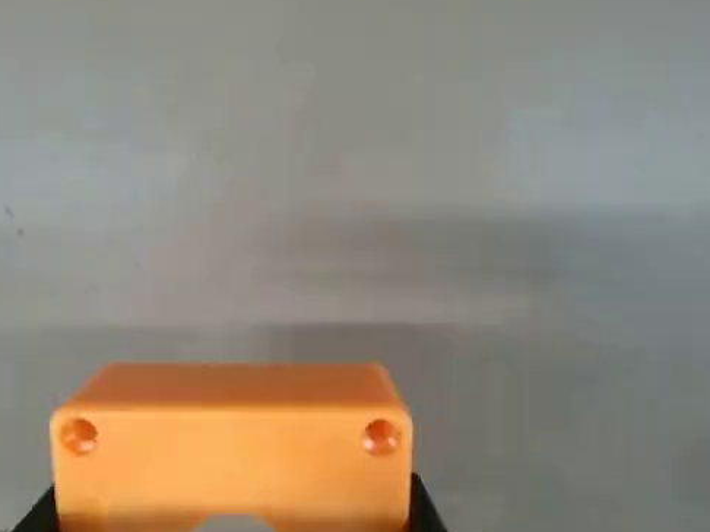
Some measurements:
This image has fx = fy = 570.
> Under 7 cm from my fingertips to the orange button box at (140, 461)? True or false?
True
